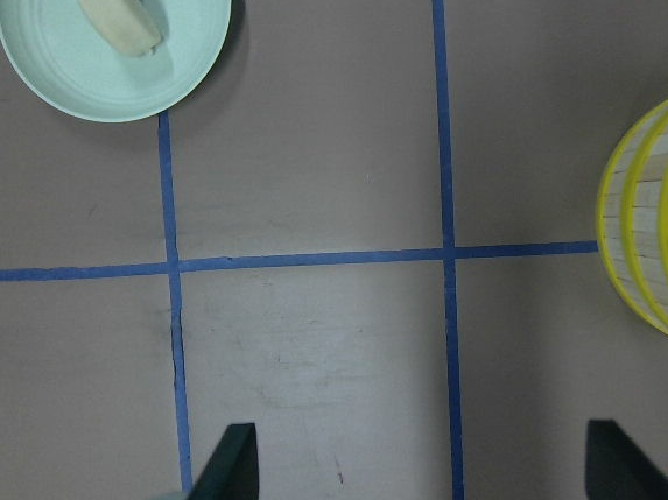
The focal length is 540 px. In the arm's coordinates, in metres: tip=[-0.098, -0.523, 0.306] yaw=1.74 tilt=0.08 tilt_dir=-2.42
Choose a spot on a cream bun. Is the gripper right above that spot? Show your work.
Cream bun: at (120, 19)
Where the gripper would land: (406, 294)
Error right in the picture ≈ -0.221 m
Error up in the picture ≈ 0.224 m
Picture right, in the arm's axes = (cos(yaw), sin(yaw)) = (cos(1.74), sin(1.74)) = (-0.168, 0.986)
Picture up, in the arm's axes = (-sin(yaw), cos(yaw)) = (-0.986, -0.168)
Move = error right × picture right + error up × picture up = -0.221 × (-0.168, 0.986) + 0.224 × (-0.986, -0.168) = (-0.184, -0.256) m
New position = tip + move = (-0.098, -0.523) + (-0.184, -0.256) = (-0.282, -0.779) m
Distance to move = √((-0.184)² + (-0.256)²) = 0.315 m
Lined up (within 0.02 m)? 0.315 ≥ 0.02, so no
